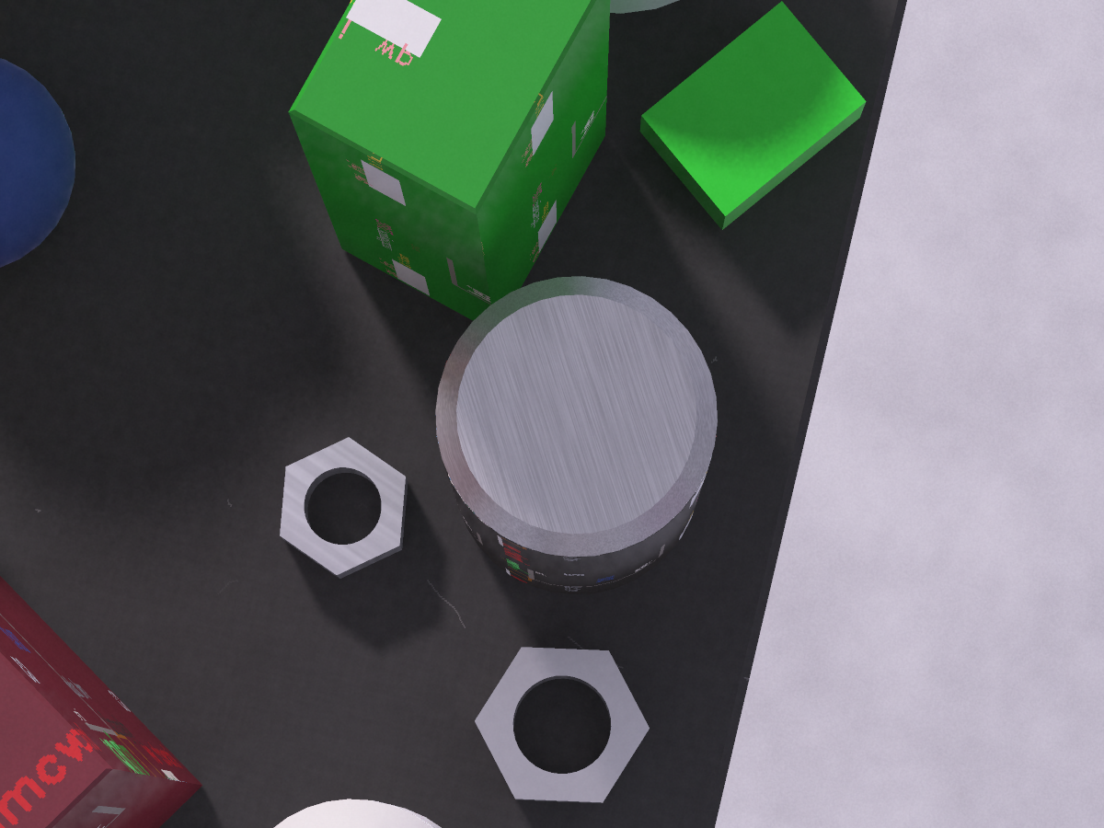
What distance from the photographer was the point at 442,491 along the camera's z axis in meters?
0.997

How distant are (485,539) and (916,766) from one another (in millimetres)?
706

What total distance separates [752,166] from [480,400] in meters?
0.139

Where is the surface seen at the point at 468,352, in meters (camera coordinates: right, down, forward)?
(-0.016, -0.011, 0.866)

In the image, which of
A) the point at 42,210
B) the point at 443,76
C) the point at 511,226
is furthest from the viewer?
the point at 42,210

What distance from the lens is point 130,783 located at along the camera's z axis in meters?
0.848

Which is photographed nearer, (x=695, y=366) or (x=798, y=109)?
(x=695, y=366)

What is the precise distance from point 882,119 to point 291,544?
2.232 ft

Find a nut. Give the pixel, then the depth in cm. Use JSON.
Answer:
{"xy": [323, 468], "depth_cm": 98.4}

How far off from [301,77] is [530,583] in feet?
0.402

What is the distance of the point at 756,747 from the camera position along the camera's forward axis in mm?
1611

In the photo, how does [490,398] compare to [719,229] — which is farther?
[719,229]

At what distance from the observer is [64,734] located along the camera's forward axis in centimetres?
79.9

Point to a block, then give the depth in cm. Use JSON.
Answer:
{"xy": [752, 115], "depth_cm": 98.2}

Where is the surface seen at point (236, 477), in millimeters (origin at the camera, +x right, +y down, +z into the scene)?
(-68, 14, 997)

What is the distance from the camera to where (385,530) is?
3.223ft

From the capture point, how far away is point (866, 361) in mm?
1623

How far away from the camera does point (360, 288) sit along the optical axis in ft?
3.284

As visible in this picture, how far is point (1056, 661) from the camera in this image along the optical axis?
1.613 metres
